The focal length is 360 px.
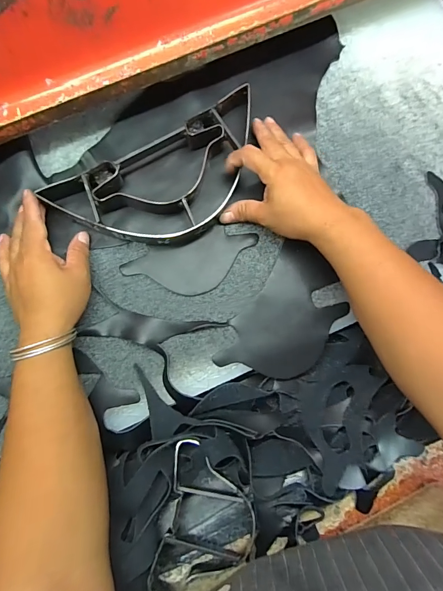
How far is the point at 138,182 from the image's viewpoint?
405 millimetres

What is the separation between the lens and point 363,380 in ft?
1.30

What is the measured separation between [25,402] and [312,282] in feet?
1.01

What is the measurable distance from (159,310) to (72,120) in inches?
10.04

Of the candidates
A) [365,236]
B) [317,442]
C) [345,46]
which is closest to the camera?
[365,236]

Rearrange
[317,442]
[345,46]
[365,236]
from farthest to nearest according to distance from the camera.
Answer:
[345,46]
[317,442]
[365,236]

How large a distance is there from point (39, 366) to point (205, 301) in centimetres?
17.6

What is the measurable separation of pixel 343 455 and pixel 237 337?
0.500ft

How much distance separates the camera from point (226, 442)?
1.199ft

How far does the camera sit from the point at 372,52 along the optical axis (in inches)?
17.98

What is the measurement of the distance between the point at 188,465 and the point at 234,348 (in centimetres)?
13.6

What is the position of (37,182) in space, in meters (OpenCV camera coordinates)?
(-0.212, -0.131, 0.395)

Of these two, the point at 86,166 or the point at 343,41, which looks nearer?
the point at 86,166

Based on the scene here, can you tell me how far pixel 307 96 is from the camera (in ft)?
1.43

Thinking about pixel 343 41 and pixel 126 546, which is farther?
pixel 343 41

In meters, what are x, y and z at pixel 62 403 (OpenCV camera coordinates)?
(-0.141, 0.095, 0.314)

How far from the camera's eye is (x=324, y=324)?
1.307 feet

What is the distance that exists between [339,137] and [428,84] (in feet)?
0.47

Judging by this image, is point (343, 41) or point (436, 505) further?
point (343, 41)

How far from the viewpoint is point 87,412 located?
33.4cm

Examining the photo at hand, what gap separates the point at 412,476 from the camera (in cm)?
39.7

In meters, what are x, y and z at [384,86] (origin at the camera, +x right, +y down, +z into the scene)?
(0.206, -0.265, 0.448)

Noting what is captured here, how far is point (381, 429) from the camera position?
0.39 meters
